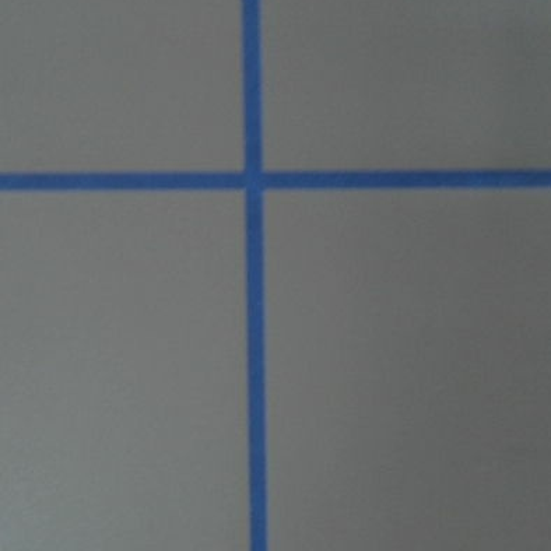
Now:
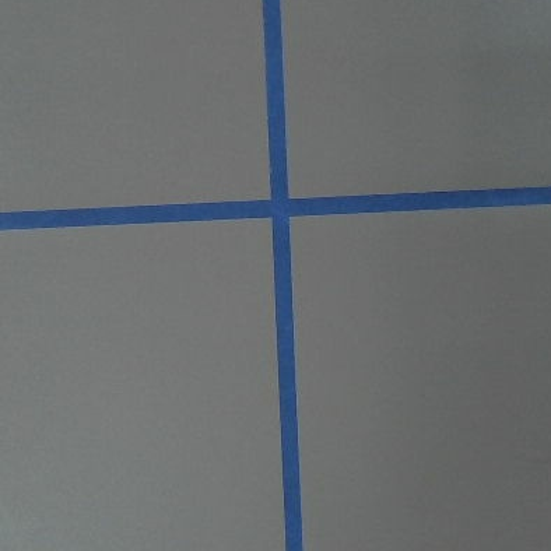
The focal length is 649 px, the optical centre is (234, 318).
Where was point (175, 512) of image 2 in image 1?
[136, 483]
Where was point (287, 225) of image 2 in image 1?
[260, 198]
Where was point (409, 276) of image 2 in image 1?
[383, 256]
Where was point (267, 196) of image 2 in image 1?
[241, 167]
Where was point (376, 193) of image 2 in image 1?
[354, 169]
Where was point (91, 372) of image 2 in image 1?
[55, 340]
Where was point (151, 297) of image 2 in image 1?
[118, 266]
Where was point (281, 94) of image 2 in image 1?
[260, 59]
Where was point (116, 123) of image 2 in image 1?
[87, 84]
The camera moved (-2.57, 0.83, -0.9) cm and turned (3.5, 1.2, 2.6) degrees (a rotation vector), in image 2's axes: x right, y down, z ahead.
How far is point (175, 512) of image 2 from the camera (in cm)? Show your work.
In image 1: (136, 483)
Lens distortion: small
With the camera's turn undone = (136, 483) rotated by (-3.5, -1.2, -2.6) degrees = (129, 531)
Parallax in x = 129 - 175 = -46 px
Pixels from centre = 129 - 234 = -105 px
Depth = (focal length × move right - pixels from centre × move ahead) / parallax = (649 × (-2.57) - (-105) × (-0.9)) / (-46) = (-1667.93 - 94.5) / (-46) = -1762.43 / (-46) = 38.3 cm
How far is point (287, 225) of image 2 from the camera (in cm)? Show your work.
In image 1: (260, 198)
Lens distortion: small
With the camera's turn undone = (260, 198) rotated by (-3.5, -1.2, -2.6) degrees = (242, 238)
Parallax in x = 242 - 287 = -45 px
Pixels from centre = 242 - 234 = 8 px
Depth = (focal length × move right - pixels from centre × move ahead) / parallax = (649 × (-2.57) - 8 × (-0.9)) / (-45) = (-1667.93 - (-7.2)) / (-45) = -1660.73 / (-45) = 36.9 cm
